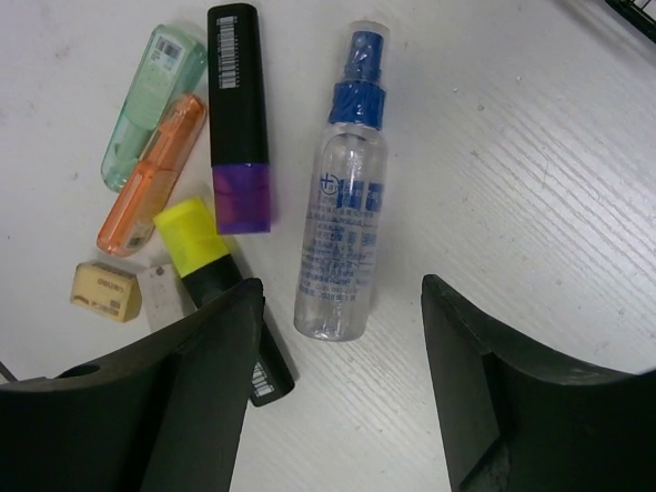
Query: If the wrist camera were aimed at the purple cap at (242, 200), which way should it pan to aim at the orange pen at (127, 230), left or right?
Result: Left.
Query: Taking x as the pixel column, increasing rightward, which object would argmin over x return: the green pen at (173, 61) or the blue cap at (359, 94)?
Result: The green pen.
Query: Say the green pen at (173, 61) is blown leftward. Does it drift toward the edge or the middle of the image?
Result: The edge.
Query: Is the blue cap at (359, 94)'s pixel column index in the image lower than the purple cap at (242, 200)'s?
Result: No.
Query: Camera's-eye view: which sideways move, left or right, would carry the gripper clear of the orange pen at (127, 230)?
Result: Right.
